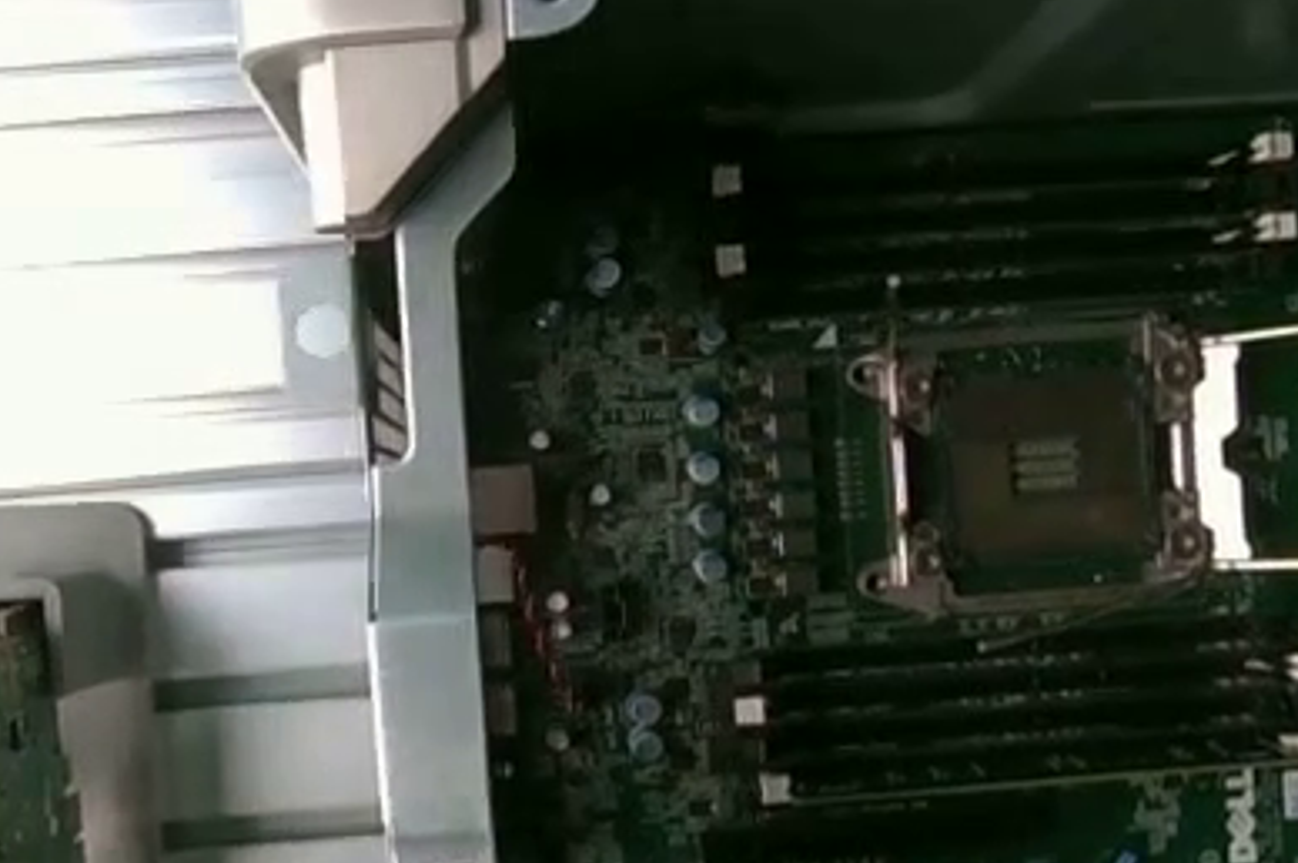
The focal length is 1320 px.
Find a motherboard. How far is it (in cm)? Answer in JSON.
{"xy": [1022, 546], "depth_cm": 35.3}
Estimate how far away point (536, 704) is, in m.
0.350
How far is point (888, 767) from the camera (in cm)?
35.2
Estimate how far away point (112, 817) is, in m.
0.368
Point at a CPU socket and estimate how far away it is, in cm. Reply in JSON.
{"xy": [1038, 443], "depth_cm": 35.3}
